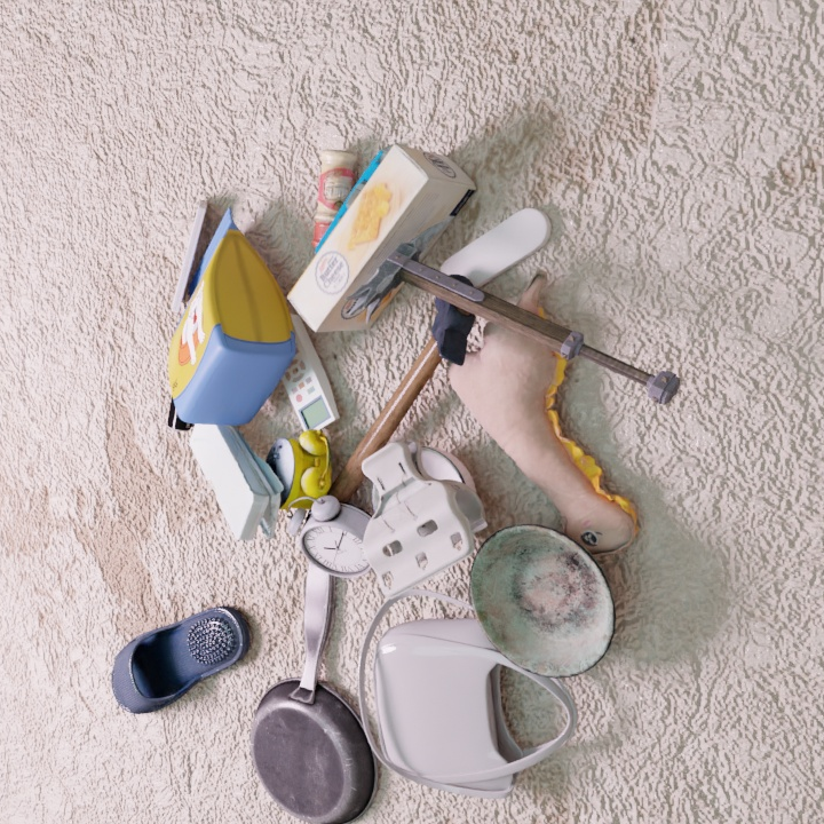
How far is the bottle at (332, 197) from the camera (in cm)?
116.9
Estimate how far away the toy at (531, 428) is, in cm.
103.8
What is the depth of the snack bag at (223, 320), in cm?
122.1
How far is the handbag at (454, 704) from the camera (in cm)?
110.2
